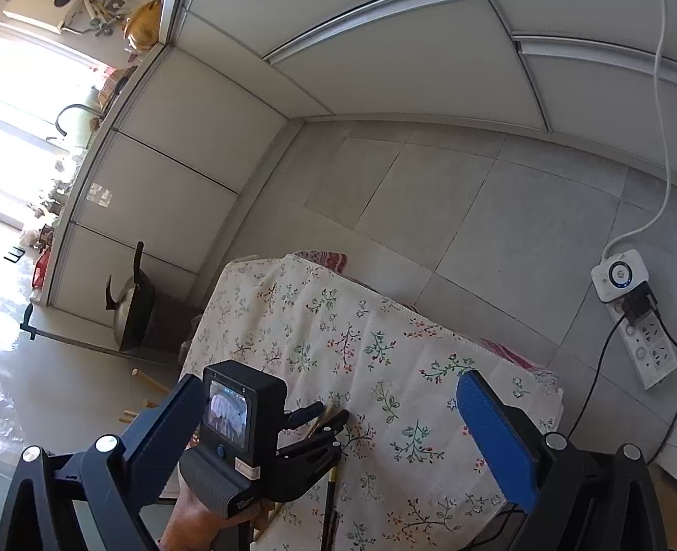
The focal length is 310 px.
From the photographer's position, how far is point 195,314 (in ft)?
3.856

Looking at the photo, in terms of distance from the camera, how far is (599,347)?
1.158 feet

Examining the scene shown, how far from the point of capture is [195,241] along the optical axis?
1276mm

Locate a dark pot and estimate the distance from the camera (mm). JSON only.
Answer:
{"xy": [134, 310], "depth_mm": 934}

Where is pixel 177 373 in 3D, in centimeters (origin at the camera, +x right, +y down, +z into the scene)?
(-71.4, 42.9, 121.3)

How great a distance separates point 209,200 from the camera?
1243 mm

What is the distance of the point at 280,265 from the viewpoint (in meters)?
0.536

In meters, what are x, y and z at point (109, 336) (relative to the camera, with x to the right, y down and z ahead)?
(-1.025, 0.260, 1.111)

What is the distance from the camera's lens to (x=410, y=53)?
474 millimetres

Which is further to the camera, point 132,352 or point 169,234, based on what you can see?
point 169,234

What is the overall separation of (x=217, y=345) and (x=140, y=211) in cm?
85.4

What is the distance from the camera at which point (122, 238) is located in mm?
1073

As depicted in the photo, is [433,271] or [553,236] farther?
[433,271]

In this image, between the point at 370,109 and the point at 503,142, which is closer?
the point at 503,142

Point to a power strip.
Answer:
(648, 351)

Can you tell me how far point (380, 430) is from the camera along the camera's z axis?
0.972 feet

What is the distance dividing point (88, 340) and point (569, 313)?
155.1cm

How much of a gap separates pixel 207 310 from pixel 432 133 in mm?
730

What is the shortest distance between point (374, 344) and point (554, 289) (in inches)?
13.66
